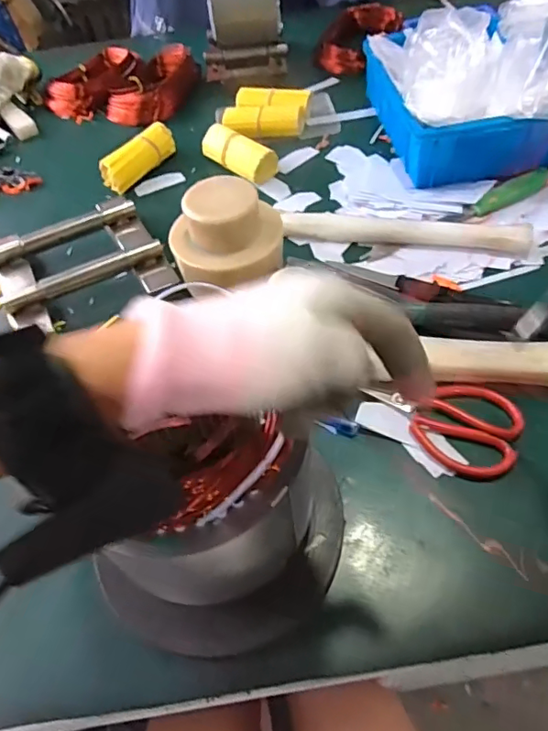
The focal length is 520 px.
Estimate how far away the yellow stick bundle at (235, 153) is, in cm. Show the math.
Endpoints: (203, 136), (277, 172)
Physical size ≈ 11.3 cm
Size in the image = √((277 - 203)² + (172 - 136)²) = 82 px
Distance from the camera = focal length · physical size / size in the image = 520 · 11.3 / 82 = 71.7 cm
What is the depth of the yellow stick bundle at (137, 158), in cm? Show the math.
Endpoints: (103, 185), (170, 130)
Physical size ≈ 12.2 cm
Size in the image = √((170 - 103)² + (185 - 130)²) = 87 px
Distance from the camera = focal length · physical size / size in the image = 520 · 12.2 / 87 = 72.9 cm
